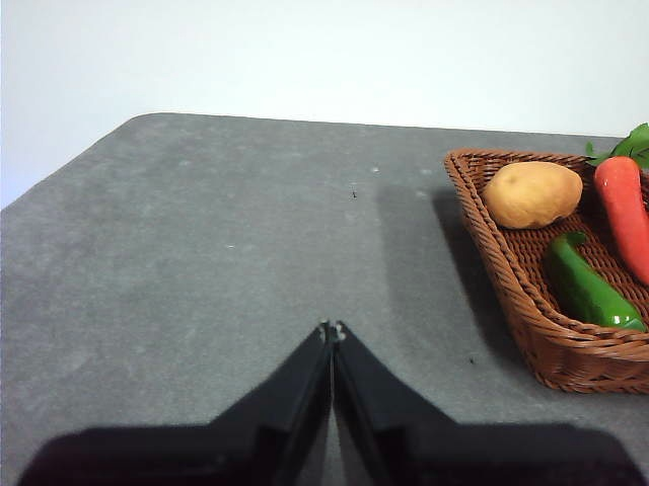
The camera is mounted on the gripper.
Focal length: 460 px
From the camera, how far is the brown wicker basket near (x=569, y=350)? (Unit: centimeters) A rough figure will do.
24 centimeters
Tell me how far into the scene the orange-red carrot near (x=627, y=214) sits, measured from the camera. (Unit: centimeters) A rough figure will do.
39 centimeters
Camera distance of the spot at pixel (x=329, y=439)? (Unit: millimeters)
249 millimeters
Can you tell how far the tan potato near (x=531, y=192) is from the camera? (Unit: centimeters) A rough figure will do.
41 centimeters
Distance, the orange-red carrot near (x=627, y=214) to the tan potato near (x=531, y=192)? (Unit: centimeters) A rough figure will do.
8 centimeters
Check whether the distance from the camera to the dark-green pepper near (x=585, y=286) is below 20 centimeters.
no
